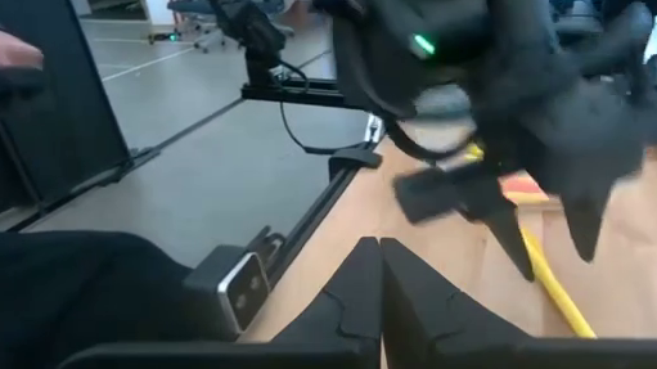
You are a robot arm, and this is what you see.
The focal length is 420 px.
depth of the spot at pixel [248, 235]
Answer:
1.73 m.
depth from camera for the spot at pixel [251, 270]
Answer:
0.28 m.
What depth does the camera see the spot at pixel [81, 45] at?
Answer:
2.00 m.
